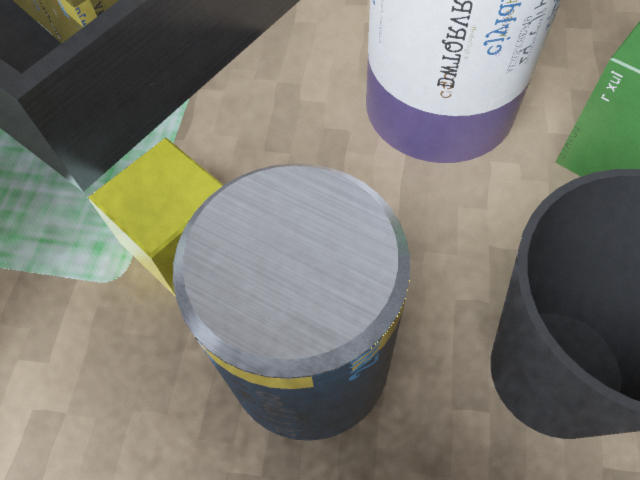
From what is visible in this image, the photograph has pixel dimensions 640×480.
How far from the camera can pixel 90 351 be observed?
28.2 centimetres

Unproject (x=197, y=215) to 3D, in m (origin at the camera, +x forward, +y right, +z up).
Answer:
(0.188, -0.039, 0.008)

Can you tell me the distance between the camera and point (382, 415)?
26.2 cm

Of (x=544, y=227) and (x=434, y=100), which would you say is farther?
(x=434, y=100)

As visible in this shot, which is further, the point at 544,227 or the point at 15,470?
the point at 15,470

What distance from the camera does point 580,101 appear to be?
344 mm

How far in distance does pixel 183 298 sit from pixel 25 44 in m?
0.292

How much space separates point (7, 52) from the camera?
0.377 metres

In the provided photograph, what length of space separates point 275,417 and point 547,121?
0.233 m

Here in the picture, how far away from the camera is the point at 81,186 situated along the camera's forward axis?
32.3cm

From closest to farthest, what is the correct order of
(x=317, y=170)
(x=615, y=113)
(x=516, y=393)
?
(x=317, y=170) → (x=516, y=393) → (x=615, y=113)

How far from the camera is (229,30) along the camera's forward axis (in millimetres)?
352

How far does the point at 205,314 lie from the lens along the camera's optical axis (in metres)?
0.171

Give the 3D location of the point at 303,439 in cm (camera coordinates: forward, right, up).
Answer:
(25.2, -0.7, -8.6)

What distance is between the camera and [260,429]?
262 millimetres

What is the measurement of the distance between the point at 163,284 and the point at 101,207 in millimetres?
51

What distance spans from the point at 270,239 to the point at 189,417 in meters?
0.124

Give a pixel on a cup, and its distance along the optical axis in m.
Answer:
(576, 312), 0.273 m
